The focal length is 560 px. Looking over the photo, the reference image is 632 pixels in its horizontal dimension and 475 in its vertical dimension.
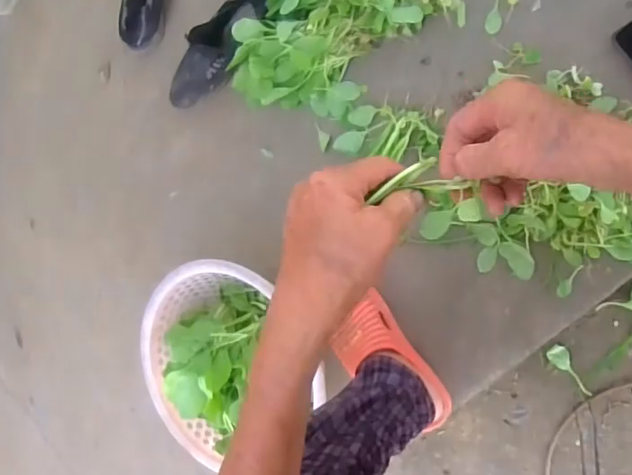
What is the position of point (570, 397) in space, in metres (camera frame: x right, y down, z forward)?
(0.321, 0.198, 0.625)

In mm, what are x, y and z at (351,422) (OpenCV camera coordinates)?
(33, 184, 531)

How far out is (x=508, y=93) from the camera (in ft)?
0.943

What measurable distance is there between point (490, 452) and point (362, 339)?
250mm

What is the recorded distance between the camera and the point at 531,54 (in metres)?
0.557

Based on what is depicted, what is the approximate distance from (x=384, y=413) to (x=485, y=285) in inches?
7.49

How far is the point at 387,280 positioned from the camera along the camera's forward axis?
2.243ft

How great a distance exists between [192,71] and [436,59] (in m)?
0.338

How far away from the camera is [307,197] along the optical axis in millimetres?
296

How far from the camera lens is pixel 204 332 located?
2.261ft

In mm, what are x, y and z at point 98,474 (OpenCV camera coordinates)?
(-482, 458, 1029)

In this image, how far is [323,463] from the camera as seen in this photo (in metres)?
0.440

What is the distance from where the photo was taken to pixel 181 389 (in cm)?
68.7

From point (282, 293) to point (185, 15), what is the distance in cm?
67.9

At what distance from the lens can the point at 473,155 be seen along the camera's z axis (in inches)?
11.58

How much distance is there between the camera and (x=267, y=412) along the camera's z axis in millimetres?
268
